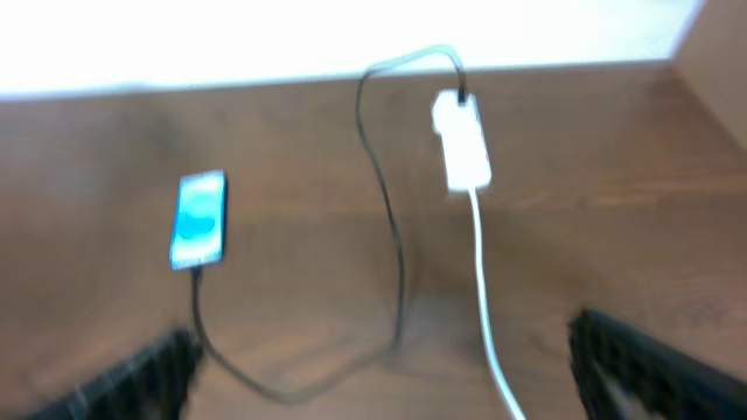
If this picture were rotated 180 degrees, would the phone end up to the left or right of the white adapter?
Right
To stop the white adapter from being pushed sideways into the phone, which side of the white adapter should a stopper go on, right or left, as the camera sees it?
Left
